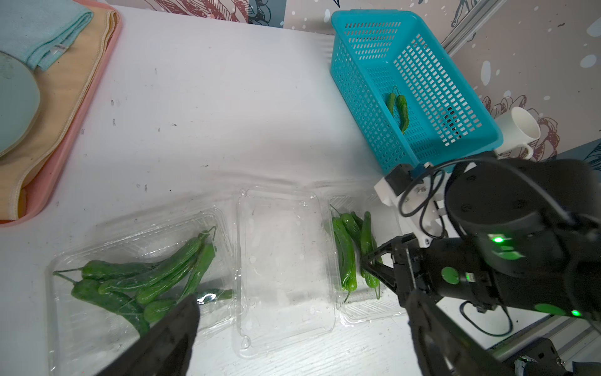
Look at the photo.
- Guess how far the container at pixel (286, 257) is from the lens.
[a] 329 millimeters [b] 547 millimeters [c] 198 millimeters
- a
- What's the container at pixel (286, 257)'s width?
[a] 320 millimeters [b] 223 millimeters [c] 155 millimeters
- c
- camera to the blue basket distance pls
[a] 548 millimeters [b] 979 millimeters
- a
